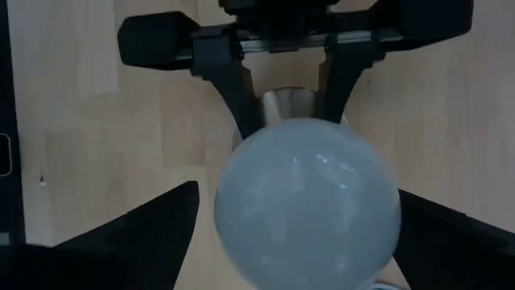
The off-center distance of the lightbulb from the gripper centerline is 0.004 meters right.
